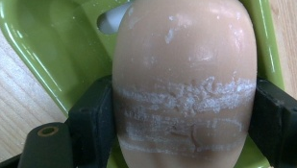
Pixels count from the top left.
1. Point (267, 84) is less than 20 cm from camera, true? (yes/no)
yes
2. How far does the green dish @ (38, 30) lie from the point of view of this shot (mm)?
87 mm
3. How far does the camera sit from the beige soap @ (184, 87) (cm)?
6.9 cm
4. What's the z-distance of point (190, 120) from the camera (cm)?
7.3 cm
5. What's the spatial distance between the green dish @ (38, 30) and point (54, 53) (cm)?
1.1 cm
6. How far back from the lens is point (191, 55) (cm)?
6.6 cm
